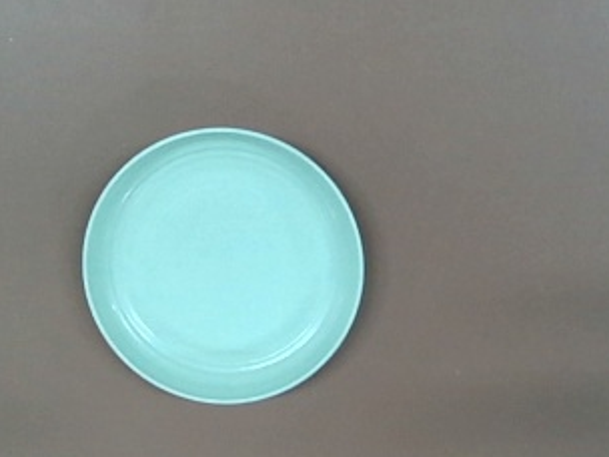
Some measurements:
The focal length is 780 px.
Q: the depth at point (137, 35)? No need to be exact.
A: 54 centimeters
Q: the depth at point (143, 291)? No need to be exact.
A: 56 centimeters
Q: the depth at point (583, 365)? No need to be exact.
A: 57 centimeters
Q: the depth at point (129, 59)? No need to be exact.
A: 55 centimeters
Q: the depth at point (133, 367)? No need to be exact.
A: 55 centimeters
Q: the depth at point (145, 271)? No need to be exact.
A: 56 centimeters
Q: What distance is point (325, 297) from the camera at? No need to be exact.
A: 56 centimeters
